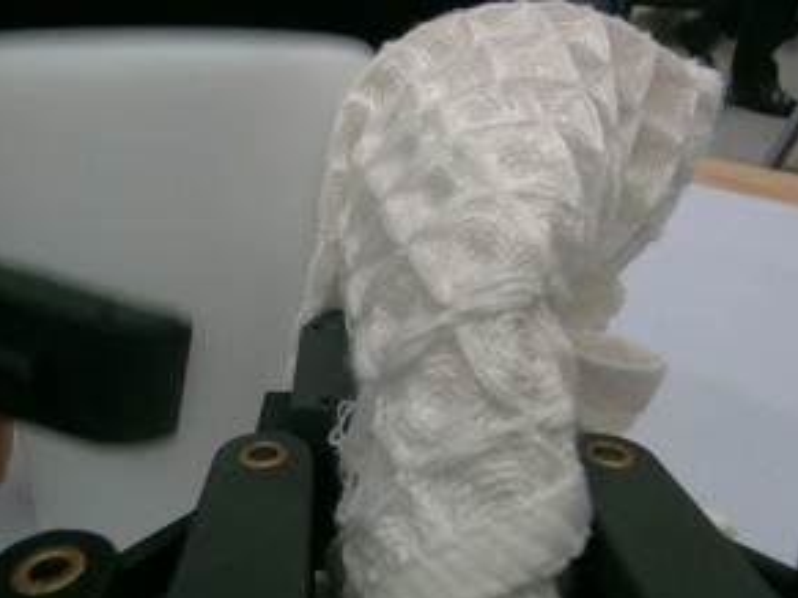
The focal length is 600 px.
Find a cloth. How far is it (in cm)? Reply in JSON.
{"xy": [484, 275], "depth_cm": 6.4}
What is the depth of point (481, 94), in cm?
7.5
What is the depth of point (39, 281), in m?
0.09
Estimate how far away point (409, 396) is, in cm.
6.4
